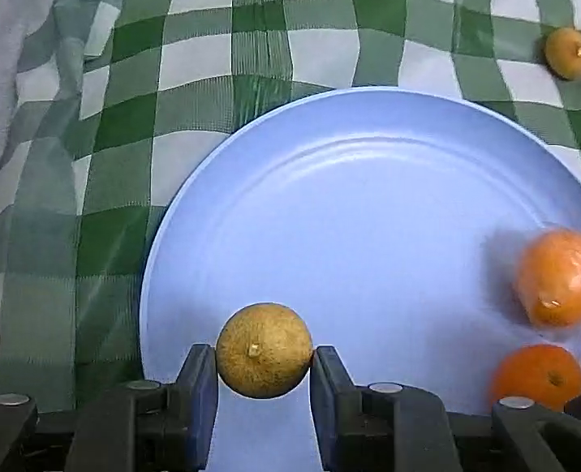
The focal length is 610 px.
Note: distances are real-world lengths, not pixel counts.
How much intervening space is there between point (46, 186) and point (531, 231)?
20.1cm

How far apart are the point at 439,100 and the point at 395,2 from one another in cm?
6.4

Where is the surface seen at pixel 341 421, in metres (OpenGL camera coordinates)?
(0.009, -0.032, -0.102)

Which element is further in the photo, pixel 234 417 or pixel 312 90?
pixel 312 90

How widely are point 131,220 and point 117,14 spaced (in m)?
0.130

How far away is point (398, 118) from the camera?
257mm

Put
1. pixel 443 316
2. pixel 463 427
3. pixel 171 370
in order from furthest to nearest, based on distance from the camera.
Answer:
pixel 443 316, pixel 171 370, pixel 463 427

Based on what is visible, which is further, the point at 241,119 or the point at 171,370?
the point at 241,119

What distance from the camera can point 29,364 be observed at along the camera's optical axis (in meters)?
0.189

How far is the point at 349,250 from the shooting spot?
24.2cm

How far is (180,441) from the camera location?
0.096 m

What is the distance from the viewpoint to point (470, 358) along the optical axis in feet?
0.745

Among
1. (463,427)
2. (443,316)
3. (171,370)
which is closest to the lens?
(463,427)

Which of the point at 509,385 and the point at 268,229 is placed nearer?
the point at 509,385

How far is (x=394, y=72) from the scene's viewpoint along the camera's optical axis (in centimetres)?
27.4

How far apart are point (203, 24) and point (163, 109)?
5.7 cm

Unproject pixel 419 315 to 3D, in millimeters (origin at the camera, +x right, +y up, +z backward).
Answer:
(51, -31, -234)

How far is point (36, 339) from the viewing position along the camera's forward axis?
19.3 centimetres

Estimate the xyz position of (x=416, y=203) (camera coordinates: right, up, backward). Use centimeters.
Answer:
(5.3, 1.4, -25.1)

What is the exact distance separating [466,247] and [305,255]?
6.8 cm

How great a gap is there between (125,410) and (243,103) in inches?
6.86

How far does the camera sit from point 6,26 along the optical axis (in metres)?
0.292

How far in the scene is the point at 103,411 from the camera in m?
0.090
